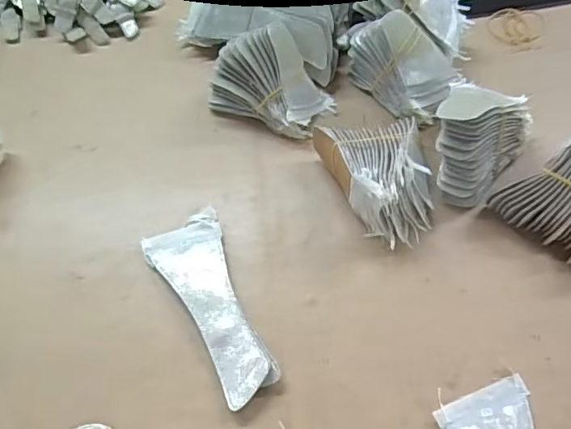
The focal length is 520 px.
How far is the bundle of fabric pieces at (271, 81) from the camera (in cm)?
50.8
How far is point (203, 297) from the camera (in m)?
0.412
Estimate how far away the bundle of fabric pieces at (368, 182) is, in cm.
45.0
